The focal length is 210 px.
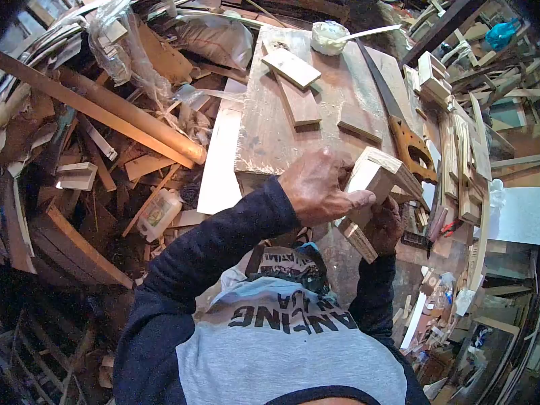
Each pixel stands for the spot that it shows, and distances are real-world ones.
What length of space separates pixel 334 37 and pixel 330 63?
3.43 inches

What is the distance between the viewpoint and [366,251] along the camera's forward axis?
0.236 meters

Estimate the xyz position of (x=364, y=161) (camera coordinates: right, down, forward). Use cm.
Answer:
(12.0, -5.2, 24.1)

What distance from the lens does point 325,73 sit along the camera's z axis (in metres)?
0.384

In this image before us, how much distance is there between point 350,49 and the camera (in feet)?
1.336

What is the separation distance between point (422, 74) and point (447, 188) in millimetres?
369

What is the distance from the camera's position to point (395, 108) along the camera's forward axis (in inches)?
14.98

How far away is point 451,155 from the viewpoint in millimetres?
440

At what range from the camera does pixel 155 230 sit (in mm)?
1131

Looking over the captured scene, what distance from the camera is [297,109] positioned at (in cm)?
34.8

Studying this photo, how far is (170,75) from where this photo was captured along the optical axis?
84.4 centimetres

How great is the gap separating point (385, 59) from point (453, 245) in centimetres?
60.9

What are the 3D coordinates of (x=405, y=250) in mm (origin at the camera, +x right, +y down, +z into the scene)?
(355, 123, 448)

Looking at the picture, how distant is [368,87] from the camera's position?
0.392 meters

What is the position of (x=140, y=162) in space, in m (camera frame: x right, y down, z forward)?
(-0.777, -0.245, 1.055)
